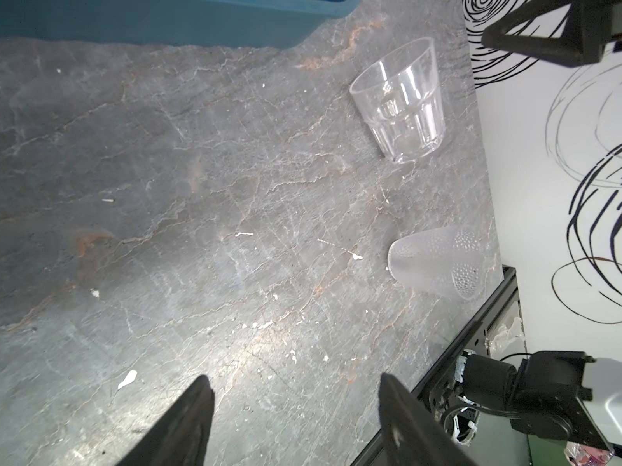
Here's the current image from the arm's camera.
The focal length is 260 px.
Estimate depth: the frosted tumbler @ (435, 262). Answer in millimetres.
Close to 269 mm.
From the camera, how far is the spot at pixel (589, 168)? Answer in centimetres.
That's 48.0 cm.
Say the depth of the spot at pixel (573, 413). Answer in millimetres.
That's 288 mm.
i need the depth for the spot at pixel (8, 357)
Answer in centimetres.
Its depth is about 12.4 cm.
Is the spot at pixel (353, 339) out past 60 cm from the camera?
No
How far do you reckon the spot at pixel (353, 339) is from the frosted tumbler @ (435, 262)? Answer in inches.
Around 4.4 in, point to point.
